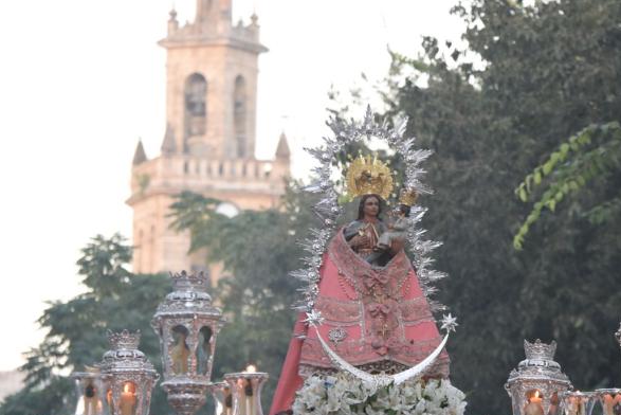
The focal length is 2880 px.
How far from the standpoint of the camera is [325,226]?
86.3 feet

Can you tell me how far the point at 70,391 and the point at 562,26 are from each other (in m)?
16.7

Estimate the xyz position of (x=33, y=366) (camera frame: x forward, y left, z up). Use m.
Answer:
(56.51, 5.45, -3.13)

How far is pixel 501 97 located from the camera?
4315cm

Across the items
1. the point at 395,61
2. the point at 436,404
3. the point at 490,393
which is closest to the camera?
the point at 436,404

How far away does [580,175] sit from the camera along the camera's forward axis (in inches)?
1492

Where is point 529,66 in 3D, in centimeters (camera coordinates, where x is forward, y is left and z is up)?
(4275, -325, 210)

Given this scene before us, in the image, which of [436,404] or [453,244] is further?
[453,244]

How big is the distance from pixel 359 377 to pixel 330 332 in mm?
1110

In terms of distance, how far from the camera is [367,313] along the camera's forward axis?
25671mm

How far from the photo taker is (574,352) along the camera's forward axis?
40.2 meters

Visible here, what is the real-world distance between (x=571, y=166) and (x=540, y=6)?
22.1 feet

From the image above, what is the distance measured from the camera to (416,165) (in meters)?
25.9

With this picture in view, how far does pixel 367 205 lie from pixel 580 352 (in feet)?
47.6

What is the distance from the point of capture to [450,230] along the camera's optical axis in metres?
42.3

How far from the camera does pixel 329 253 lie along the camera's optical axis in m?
25.9

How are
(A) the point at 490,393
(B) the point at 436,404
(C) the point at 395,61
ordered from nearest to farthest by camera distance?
(B) the point at 436,404 < (A) the point at 490,393 < (C) the point at 395,61

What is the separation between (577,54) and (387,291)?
1691 cm

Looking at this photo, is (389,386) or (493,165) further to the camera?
(493,165)

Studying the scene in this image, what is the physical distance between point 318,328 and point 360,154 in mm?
2530

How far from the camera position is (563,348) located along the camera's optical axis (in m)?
40.6

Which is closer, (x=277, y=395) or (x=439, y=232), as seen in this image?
(x=277, y=395)

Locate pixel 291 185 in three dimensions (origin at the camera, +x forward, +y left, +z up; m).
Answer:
(69.19, 0.46, 0.52)
